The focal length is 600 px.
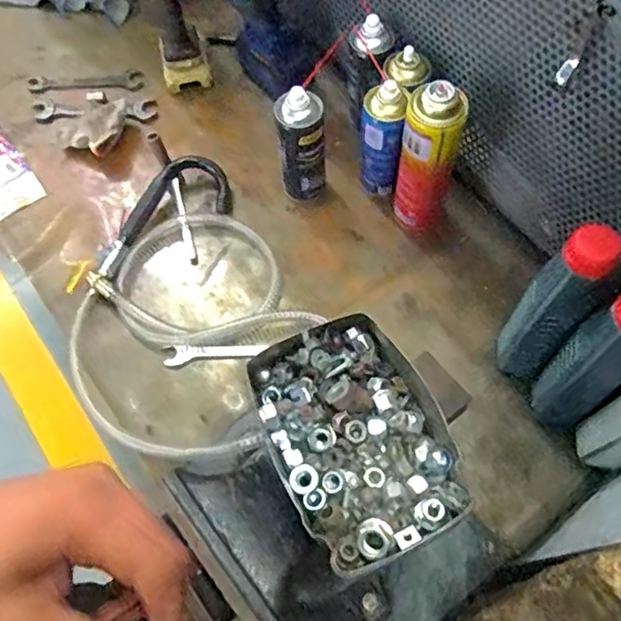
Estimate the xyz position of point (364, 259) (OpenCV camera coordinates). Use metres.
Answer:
(0.078, -0.073, 0.859)

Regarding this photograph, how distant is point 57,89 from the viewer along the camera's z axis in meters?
1.018

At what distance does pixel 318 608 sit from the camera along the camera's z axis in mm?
652

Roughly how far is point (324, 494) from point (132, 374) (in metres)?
0.405

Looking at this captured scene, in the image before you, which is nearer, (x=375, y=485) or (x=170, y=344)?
(x=375, y=485)

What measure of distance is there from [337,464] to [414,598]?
291mm

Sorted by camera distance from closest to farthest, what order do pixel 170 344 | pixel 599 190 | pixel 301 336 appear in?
1. pixel 301 336
2. pixel 599 190
3. pixel 170 344

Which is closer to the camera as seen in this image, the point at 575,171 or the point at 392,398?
the point at 392,398

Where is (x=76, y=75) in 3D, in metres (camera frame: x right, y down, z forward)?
(-0.412, -0.414, 1.059)

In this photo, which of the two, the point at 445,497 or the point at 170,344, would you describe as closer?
the point at 445,497

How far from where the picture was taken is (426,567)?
2.271 feet

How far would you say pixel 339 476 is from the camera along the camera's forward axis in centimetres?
47.7

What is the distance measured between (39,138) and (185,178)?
10.38 inches

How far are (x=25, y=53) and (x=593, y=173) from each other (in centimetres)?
96.3

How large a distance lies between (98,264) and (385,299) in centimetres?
39.7

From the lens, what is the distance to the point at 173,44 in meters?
0.995

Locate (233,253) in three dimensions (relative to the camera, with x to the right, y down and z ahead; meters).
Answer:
(-0.113, -0.083, 0.875)

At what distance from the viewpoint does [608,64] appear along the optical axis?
1.978 feet

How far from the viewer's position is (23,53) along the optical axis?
106.8cm

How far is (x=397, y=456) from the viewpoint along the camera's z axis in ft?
1.610

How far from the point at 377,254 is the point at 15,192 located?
563 mm

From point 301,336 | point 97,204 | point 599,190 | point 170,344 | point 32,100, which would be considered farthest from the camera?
point 32,100

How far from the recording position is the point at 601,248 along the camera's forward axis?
1.741 ft
